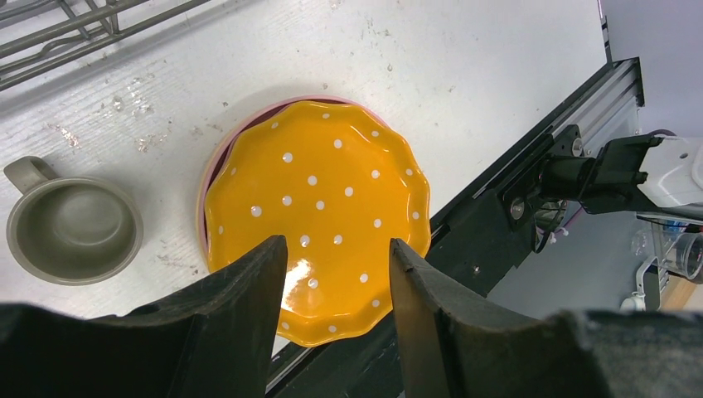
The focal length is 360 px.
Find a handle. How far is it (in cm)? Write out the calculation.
Location: (27, 172)
Opposite edges: (23, 157), (37, 186)
Apparent size = √((37 − 23)² + (186 − 157)²) = 32 px
True size ≈ 1.8 cm
Depth = focal length × true size ÷ apparent size = 360 × 1.8 ÷ 32 = 20.2 cm
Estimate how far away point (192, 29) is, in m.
0.27
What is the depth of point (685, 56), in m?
0.56
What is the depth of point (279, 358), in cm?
35.7
